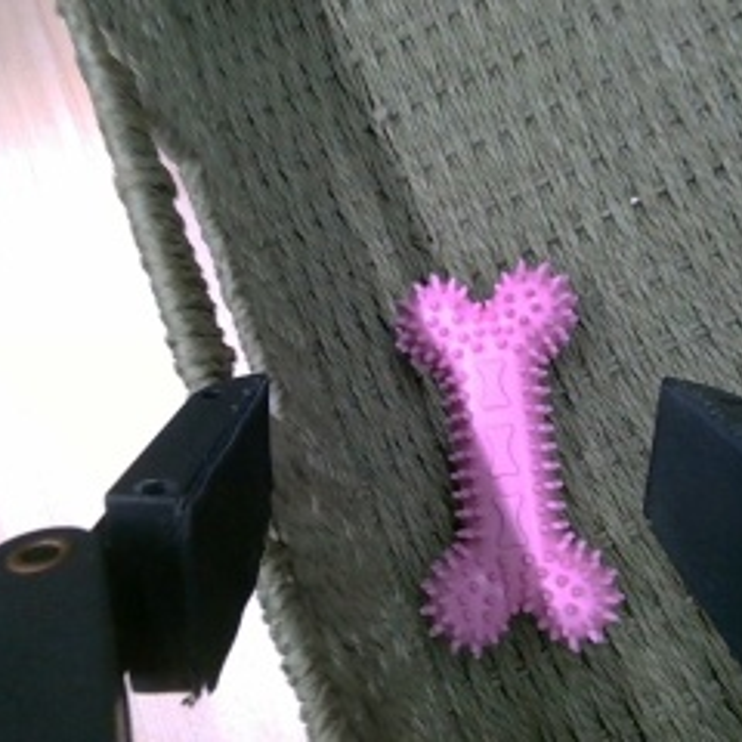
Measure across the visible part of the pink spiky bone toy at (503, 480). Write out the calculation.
Physical size ≈ 9.3 cm
Edge pixels: (476, 302), (525, 614)
Size in the image = sqrt((525 - 476)^2 + (614 - 302)^2) = 316 px
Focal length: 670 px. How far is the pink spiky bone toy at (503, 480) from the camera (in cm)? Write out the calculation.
Depth = focal length * physical size / size in the image = 670 * 9.3 / 316 = 19.7 cm
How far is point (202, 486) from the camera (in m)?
0.071
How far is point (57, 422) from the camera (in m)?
0.266
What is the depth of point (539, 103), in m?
0.247
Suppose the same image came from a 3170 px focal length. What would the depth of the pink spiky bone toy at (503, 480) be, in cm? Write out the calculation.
Depth = focal length * physical size / size in the image = 3170 * 9.3 / 316 = 93.3 cm
